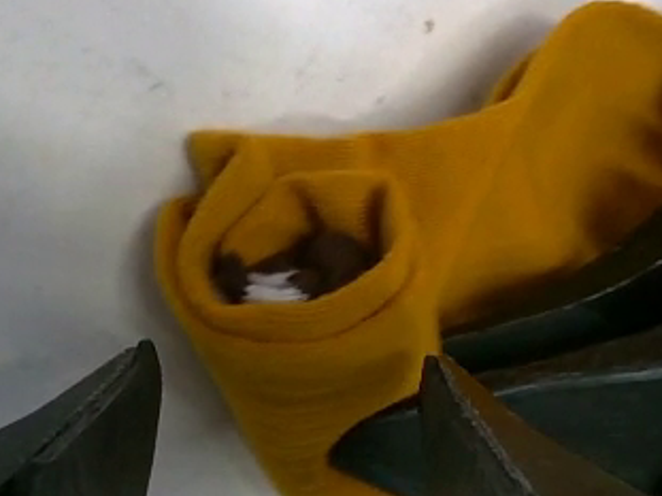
Q1. Estimate the distance from the camera to pixel column 660, row 471. [centimeters] A rough figure will do.
A1. 18cm

Q2. Estimate the distance from the camera to pixel column 445, row 209. [centimeters] A rough figure will do.
A2. 18cm

Q3. Estimate the distance from the camera to pixel column 54, row 290. [centimeters] A rough figure will do.
A3. 15cm

Q4. Estimate the distance from the camera to pixel column 320, row 194. [centimeters] A rough figure will do.
A4. 17cm

Q5. Estimate the distance from the camera to pixel column 394, row 209. [centimeters] A rough figure will do.
A5. 16cm

Q6. Estimate the distance from the camera to pixel column 67, row 54. [centimeters] A rough figure will do.
A6. 14cm

Q7. Please give distance of pixel column 660, row 471 from pixel column 320, row 194. [centimeters] A rough figure will do.
A7. 10cm

Q8. What's the distance to pixel column 652, row 30 from the camera position? [centimeters] A rough figure will do.
A8. 22cm

